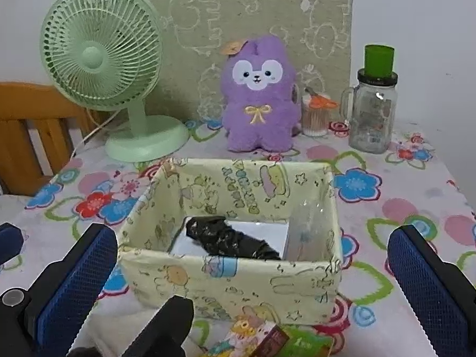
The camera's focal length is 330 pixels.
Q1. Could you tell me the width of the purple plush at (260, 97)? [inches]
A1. Approx. 5.2 in.

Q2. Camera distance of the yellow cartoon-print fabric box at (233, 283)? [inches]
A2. Approx. 9.9 in.

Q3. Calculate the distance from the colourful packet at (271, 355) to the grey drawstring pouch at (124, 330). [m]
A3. Approx. 0.131 m.

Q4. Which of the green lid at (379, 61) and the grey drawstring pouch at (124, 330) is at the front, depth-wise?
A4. The grey drawstring pouch.

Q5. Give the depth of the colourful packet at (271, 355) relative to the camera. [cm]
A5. Approx. 22.1 cm.

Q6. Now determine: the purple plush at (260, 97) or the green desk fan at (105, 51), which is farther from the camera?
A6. The purple plush.

